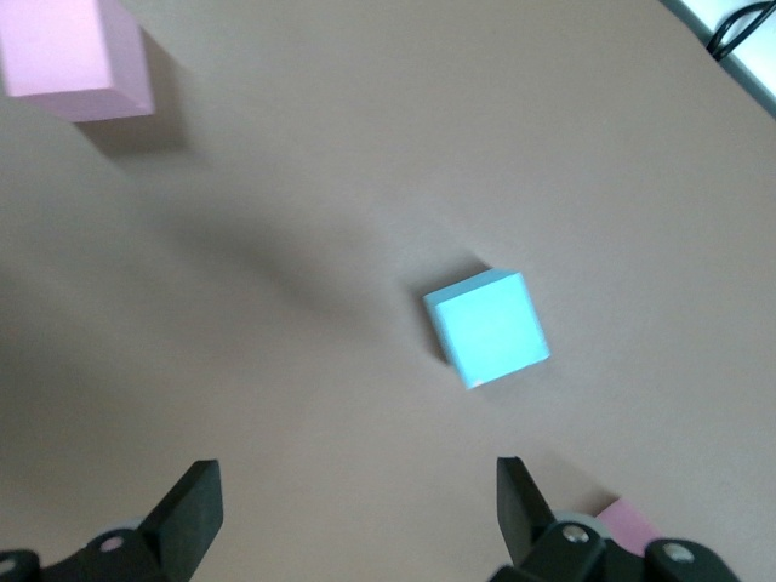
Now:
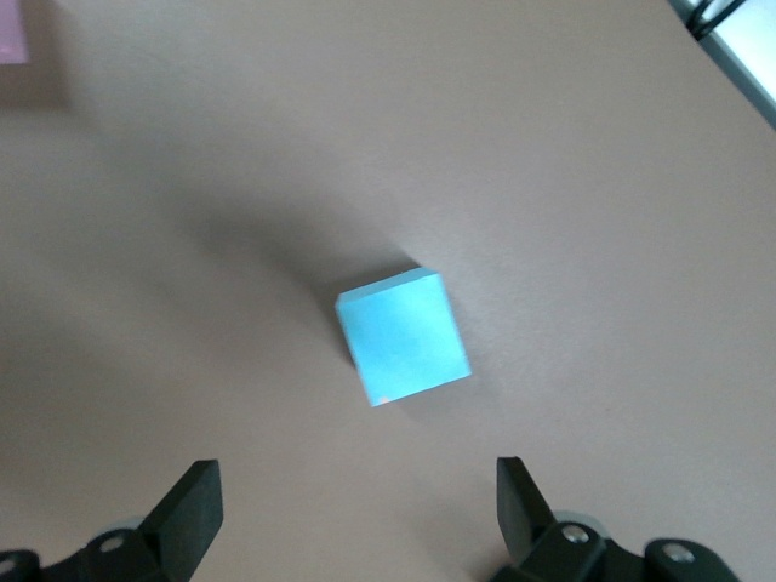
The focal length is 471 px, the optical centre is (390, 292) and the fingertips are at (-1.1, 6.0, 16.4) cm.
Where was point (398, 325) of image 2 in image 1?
[487, 318]
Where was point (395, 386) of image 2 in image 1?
[488, 369]
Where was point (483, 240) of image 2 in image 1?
[544, 242]
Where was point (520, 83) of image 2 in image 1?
[568, 105]
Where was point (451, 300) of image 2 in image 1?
[530, 295]
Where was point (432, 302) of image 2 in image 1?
[515, 297]
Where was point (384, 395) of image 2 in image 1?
[479, 378]
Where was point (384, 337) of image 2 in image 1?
[476, 329]
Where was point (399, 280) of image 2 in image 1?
[484, 280]
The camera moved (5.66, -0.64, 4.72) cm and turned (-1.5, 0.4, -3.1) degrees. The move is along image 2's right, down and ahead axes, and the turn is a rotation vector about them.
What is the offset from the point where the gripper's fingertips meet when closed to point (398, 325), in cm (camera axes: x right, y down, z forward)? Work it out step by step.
In image 1: (487, 318)
Lens distortion: small
Corrected for the turn = (487, 318) rotated by (1.5, -0.4, 3.1) degrees = (482, 311)
Disparity in x = 482 − 398 = 84 px
Pixels from centre = 482 − 390 = 92 px
Depth = (focal length × move right − pixels from centre × move ahead) ÷ disparity = (471 × 5.66 − 92 × 4.72) ÷ 84 = (2665.86 − 434.24) ÷ 84 = 2231.62 ÷ 84 = 26.6 cm
Right of the camera = (x − centre x) × depth ÷ focal length = (398 − 390) × 26.6 ÷ 471 = 0.5 cm
Down from the camera = (y − centre y) × depth ÷ focal length = (325 − 292) × 26.6 ÷ 471 = 1.9 cm
From the fingertips = (right, down, depth) − fingertips = (0.5, 1.9, 26.6) − (-1.1, 6.0, 16.4) = (1.6, -4.1, 10.2) cm
Between the fingers? no
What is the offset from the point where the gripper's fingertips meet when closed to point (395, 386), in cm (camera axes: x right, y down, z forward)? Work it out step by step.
In image 1: (488, 369)
Lens distortion: small
Corrected for the turn = (488, 369) rotated by (1.5, -0.4, 3.1) degrees = (480, 361)
Disparity in x = 480 − 395 = 85 px
Pixels from centre = 480 − 390 = 90 px
Depth = (focal length × move right − pixels from centre × move ahead) ÷ disparity = (471 × 5.66 − 90 × 4.72) ÷ 85 = (2665.86 − 424.8) ÷ 85 = 2241.06 ÷ 85 = 26.4 cm
Right of the camera = (x − centre x) × depth ÷ focal length = (395 − 390) × 26.4 ÷ 471 = 0.3 cm
Down from the camera = (y − centre y) × depth ÷ focal length = (386 − 292) × 26.4 ÷ 471 = 5.3 cm
From the fingertips = (right, down, depth) − fingertips = (0.3, 5.3, 26.4) − (-1.1, 6.0, 16.4) = (1.4, -0.7, 10.0) cm
Between the fingers? no
